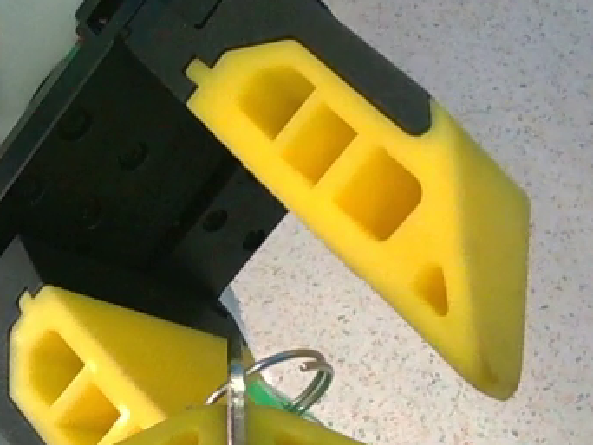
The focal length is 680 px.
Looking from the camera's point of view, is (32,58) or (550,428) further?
(550,428)

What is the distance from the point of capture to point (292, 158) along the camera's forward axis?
105mm

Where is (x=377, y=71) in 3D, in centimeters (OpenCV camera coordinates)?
(1.2, -2.2, 10.1)

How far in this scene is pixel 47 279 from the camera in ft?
0.397

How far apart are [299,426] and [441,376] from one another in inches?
14.54

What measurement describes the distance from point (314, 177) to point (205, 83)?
25 mm

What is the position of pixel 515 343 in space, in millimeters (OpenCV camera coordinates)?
(30, 17, 98)

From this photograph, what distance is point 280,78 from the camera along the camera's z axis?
0.109m

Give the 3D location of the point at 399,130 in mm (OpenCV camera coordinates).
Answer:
(15, -13, 99)

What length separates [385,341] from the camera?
0.457m

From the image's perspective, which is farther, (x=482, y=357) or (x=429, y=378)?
(x=429, y=378)

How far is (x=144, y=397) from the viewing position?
10.9cm

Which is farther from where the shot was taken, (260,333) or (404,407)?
(260,333)

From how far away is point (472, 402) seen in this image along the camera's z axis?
423 millimetres

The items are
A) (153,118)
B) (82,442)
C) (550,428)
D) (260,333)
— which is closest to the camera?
(82,442)

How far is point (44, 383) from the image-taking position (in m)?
0.117

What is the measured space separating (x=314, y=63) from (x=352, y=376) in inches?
14.75

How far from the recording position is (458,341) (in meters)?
0.093

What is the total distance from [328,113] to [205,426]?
0.050 m

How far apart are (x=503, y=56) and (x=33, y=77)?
0.428 metres

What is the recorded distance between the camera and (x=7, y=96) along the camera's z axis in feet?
0.478

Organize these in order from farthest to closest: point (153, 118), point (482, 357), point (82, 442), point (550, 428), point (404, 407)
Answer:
point (404, 407), point (550, 428), point (153, 118), point (82, 442), point (482, 357)

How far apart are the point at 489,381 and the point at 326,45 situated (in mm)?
54
